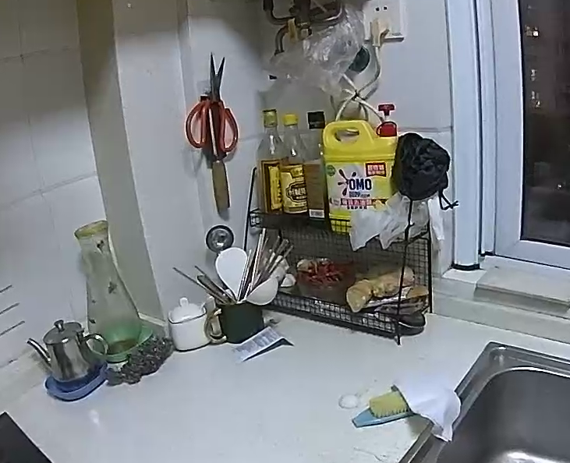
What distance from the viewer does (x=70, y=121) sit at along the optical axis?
31.99 inches

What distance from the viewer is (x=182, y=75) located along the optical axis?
0.807 metres

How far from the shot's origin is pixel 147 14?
731 mm

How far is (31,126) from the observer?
2.485ft

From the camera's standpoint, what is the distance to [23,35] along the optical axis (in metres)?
0.704

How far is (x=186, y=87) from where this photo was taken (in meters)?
0.815

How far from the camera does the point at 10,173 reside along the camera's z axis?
2.434ft
